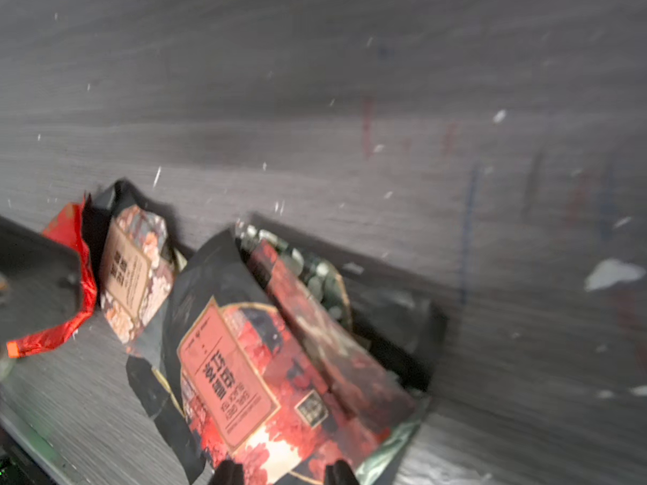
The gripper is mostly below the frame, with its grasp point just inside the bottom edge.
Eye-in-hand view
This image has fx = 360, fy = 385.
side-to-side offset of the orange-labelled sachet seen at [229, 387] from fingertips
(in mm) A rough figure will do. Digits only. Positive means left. 23
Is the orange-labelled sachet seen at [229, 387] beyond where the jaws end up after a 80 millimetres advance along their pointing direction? no
